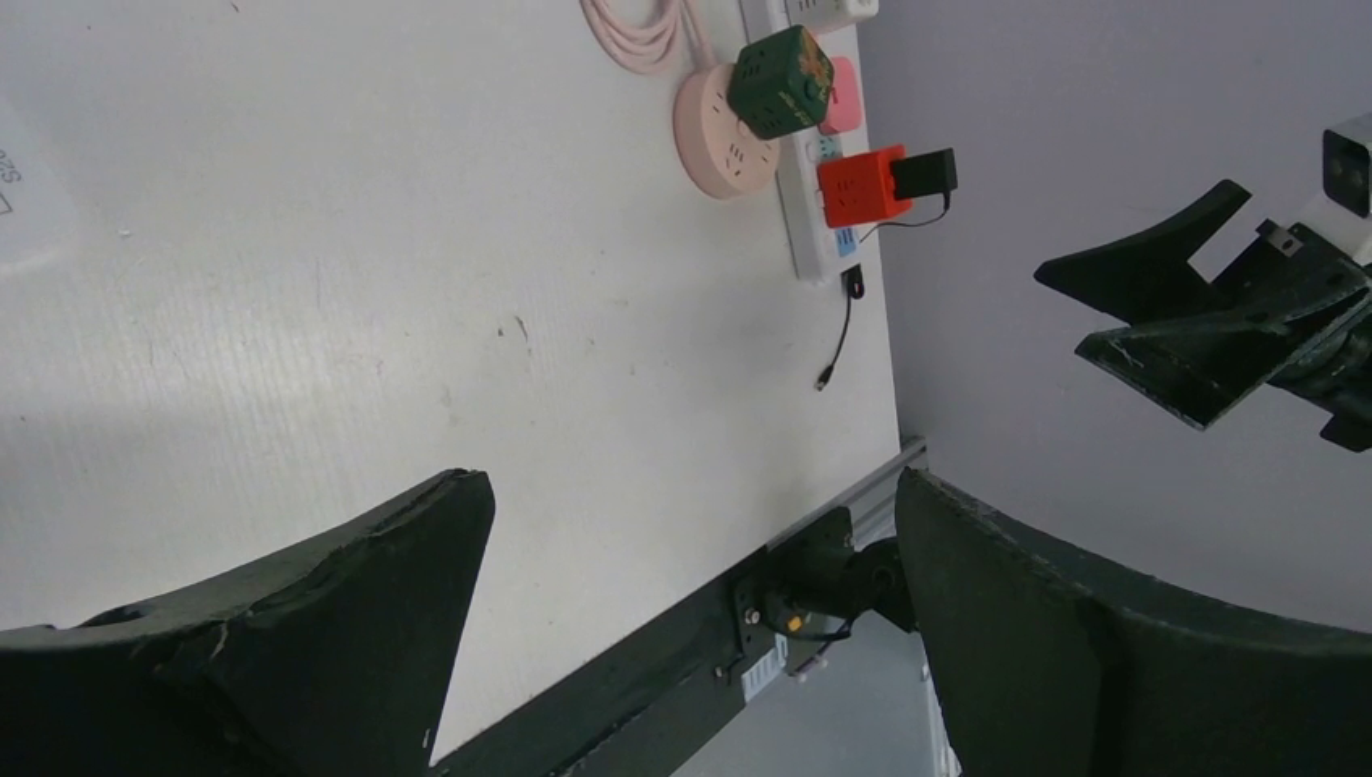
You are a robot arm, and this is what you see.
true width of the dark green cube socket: 8.5 cm
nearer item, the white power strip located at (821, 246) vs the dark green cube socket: the dark green cube socket
